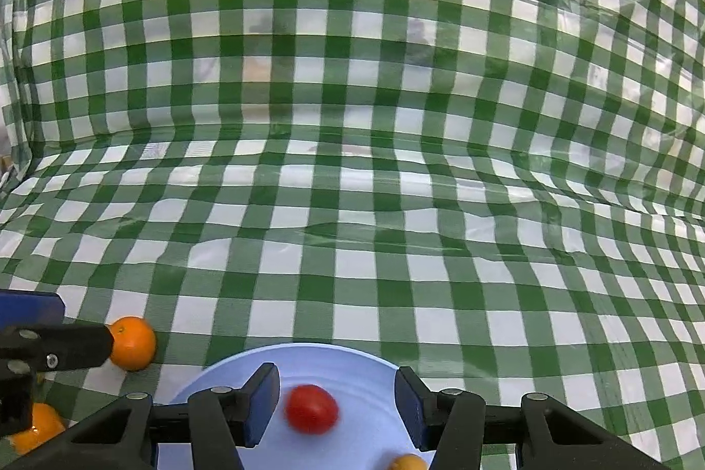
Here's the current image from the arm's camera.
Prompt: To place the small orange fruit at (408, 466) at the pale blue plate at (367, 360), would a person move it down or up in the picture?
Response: up

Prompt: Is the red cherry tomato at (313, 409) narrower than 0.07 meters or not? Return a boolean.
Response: True

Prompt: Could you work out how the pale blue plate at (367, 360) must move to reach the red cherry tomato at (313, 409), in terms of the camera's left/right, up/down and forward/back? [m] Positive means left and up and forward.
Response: 0.033, -0.025, -0.024

